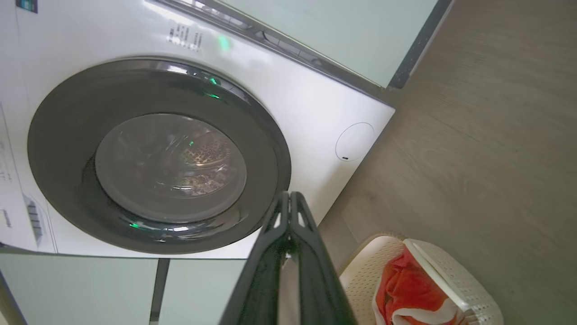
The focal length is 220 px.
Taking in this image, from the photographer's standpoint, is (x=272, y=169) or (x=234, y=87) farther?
(x=272, y=169)

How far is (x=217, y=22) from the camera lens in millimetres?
371

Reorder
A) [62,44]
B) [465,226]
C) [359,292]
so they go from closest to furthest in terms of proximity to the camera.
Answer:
[62,44] → [465,226] → [359,292]

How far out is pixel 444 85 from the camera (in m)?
0.51

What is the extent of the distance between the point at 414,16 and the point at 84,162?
712mm

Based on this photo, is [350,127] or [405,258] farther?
[350,127]

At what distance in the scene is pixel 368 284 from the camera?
0.47m

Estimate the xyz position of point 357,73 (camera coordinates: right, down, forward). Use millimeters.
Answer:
(151, -189, 477)

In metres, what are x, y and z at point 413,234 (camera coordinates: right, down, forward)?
(0.286, 0.166, 0.498)

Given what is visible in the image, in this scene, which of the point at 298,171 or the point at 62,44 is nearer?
the point at 62,44

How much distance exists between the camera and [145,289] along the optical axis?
0.70 metres

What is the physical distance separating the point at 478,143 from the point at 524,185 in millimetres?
107

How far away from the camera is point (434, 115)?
0.51 meters

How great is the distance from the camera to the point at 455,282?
302mm

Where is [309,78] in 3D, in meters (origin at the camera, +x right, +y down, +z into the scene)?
(0.045, -0.167, 0.449)

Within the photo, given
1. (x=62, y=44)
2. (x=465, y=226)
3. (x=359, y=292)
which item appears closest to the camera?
(x=62, y=44)

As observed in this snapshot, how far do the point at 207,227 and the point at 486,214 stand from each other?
0.61 metres

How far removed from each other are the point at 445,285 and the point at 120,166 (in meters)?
0.60

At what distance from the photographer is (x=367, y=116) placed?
0.53 meters

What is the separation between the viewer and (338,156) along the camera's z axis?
1.878 ft

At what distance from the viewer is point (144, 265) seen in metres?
0.64

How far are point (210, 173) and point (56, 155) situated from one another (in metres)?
0.28

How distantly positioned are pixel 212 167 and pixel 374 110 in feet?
1.32
